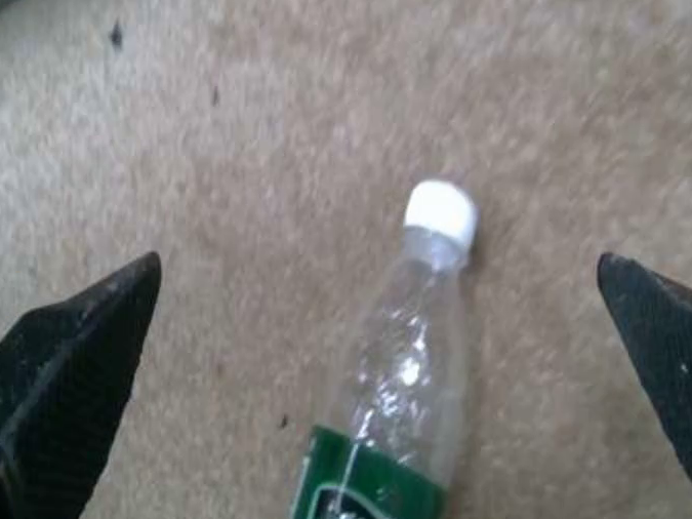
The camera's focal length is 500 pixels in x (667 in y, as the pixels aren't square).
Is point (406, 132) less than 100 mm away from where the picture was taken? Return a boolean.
false
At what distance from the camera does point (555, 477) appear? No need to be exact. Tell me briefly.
Point (555, 477) has a depth from the camera of 213 mm.
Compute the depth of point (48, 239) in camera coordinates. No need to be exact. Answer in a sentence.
In this image, the depth of point (48, 239) is roughly 288 mm.
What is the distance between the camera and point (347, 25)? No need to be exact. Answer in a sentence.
In this image, the depth of point (347, 25) is roughly 288 mm.
